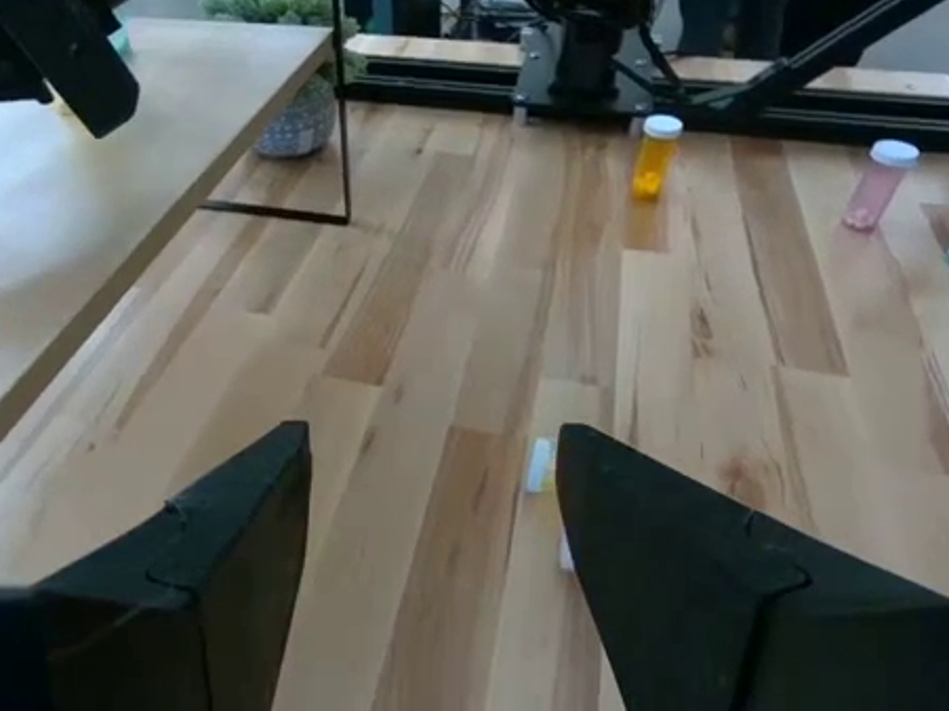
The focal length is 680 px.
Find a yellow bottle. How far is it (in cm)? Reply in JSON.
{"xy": [663, 129], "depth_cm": 50.4}
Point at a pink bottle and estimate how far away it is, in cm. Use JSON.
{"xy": [893, 152], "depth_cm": 46.9}
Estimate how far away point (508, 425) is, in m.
0.380
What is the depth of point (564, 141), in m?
0.620
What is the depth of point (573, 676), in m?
0.282
